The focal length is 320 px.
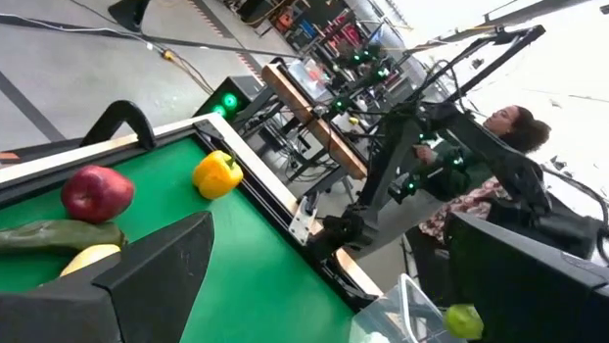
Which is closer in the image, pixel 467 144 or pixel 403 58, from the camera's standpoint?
pixel 467 144

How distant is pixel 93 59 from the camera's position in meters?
2.00

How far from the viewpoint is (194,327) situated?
395mm

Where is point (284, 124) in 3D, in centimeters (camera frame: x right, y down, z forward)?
(-19.2, -44.6, 304.6)

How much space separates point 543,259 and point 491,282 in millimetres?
17

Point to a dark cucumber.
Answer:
[47,236]

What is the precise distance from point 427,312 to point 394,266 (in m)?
3.08

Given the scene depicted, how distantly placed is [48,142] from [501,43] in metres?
2.41

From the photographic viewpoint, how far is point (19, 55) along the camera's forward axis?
1.58m

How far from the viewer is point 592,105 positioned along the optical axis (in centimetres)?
372.1

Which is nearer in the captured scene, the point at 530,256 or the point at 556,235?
the point at 530,256

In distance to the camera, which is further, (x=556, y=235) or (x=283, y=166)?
(x=283, y=166)

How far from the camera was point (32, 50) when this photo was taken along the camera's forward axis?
1.67 meters

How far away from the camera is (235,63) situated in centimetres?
394.3

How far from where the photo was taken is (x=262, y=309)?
1.646 feet

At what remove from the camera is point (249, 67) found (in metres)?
4.26

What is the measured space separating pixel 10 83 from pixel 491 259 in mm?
2001

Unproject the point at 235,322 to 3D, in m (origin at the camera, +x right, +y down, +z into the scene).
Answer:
(-0.098, 0.214, 0.445)
